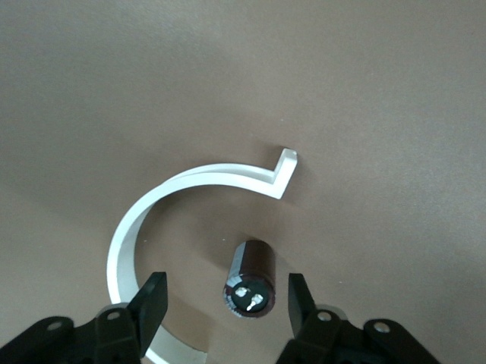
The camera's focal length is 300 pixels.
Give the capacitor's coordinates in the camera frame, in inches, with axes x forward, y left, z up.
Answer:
[6.1, -0.1, -2.3]
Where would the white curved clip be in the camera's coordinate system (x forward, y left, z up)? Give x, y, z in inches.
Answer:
[8.5, 2.2, -4.8]
